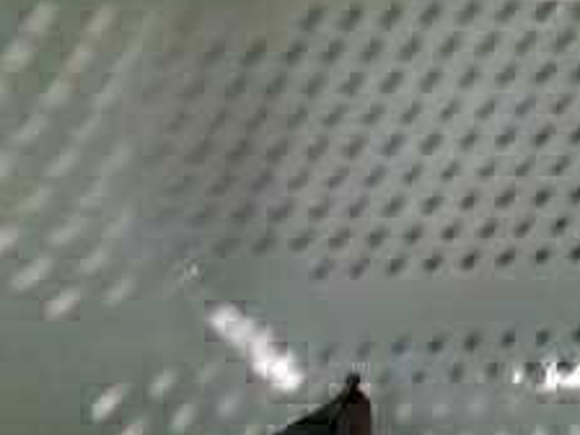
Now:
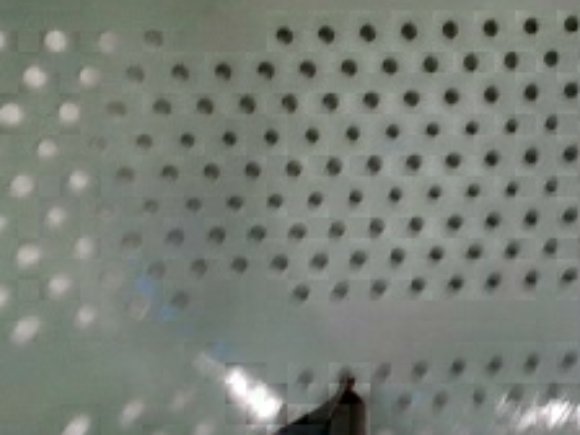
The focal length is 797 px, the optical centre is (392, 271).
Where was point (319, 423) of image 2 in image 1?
on the gripper
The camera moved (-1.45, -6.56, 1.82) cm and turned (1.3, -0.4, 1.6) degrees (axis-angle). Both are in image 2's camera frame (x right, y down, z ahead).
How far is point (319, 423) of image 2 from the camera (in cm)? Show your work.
Same point in image 1: it moves with the camera, so can't triangulate
Estimated depth ≈ 13.7 cm
